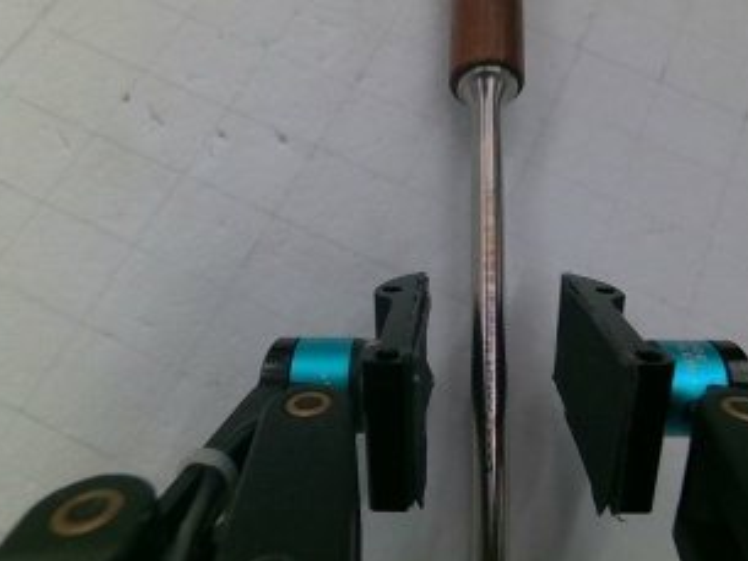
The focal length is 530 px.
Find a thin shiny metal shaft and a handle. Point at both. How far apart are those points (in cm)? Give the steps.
Thin shiny metal shaft: pixel (486, 84), depth: about 11.8 cm
Handle: pixel (486, 45), depth: about 11.7 cm
Difference in the image plane: about 0.8 cm
Depth difference = 11.8 - 11.7 = 0.1 cm
Straight-line distance = sqrt(difference in the image plane^2 + depth difference^2) = sqrt(0.8^2 + 0.1^2) = 0.8 cm
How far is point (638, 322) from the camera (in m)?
0.12
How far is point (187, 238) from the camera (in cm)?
12.0
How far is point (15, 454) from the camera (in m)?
0.10
